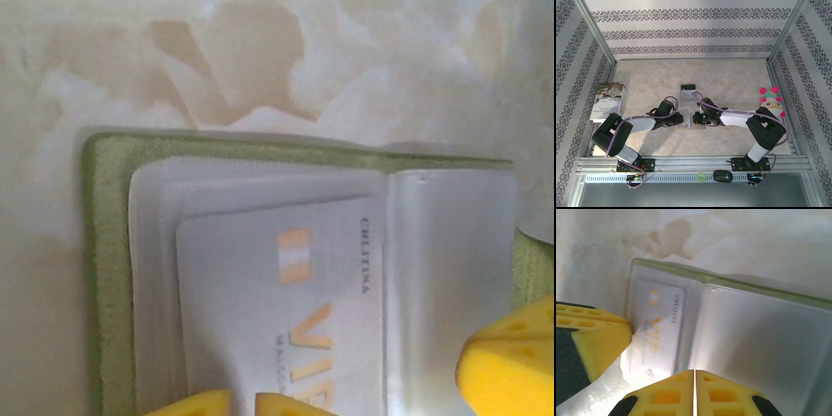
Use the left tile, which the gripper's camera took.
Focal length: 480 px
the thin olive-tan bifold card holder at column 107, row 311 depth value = 3.4 in
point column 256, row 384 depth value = 4.0 in
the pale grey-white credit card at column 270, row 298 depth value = 4.1 in
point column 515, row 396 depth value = 4.5 in
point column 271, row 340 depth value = 4.1 in
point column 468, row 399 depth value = 4.9 in
